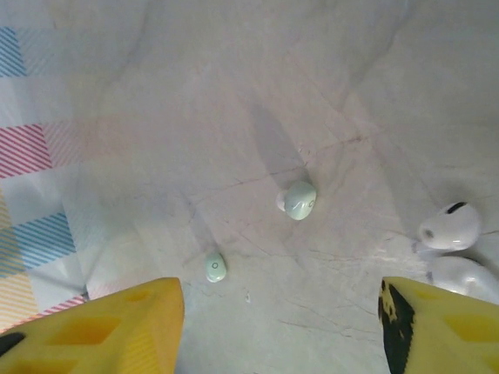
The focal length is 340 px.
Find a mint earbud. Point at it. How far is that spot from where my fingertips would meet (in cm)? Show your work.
Where the fingertips would meet: at (280, 295), depth ≈ 9.3 cm
Mint earbud: at (298, 201), depth ≈ 18.1 cm
Forward = object depth − fingertip depth = 18.1 − 9.3 = 8.8 cm
Right of the fingertips ≈ 1.1 cm
Down from the fingertips ≈ -1.7 cm
Total distance = √(forward² + right² + down²) = √(8.8² + 1.1² + (-1.7)²) = 9.0 cm
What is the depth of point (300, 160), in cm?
18.7
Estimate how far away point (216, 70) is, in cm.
21.9
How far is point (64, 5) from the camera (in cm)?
38.1
